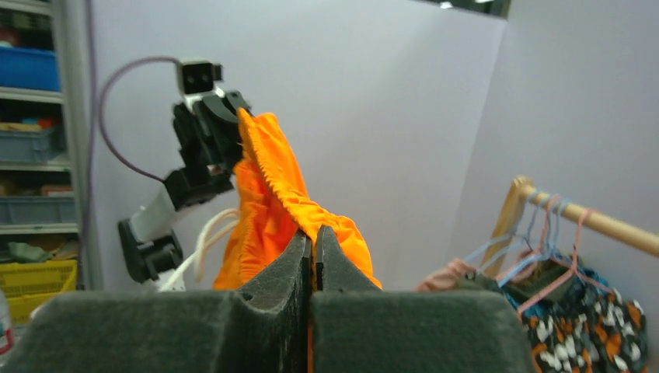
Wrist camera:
What's the depth to the point at (1, 211)? Answer: ~184.1 cm
From where the camera sits, does the point at (344, 47) lie nearer than the point at (83, 85)? Answer: nope
Compare the depth of the point at (17, 287) and the point at (615, 54); which is closer to the camera? Answer: the point at (615, 54)
Is the point at (600, 64) nearer to the camera than the point at (395, 211), or the other way round? Answer: the point at (600, 64)
